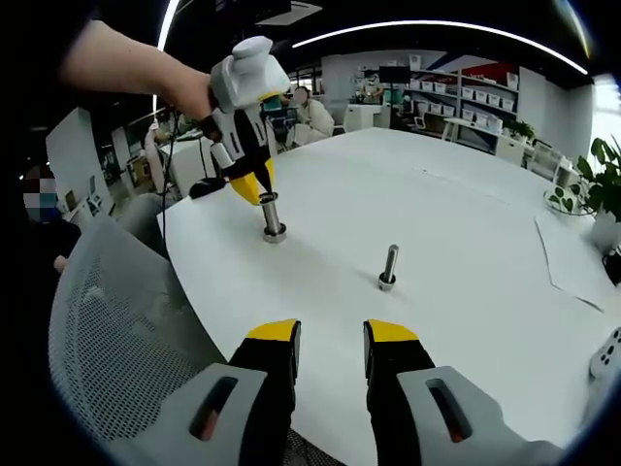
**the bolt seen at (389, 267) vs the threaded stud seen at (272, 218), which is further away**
threaded stud

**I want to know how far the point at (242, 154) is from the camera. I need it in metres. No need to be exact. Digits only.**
0.22

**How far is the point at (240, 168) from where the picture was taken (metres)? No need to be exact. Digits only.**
0.22

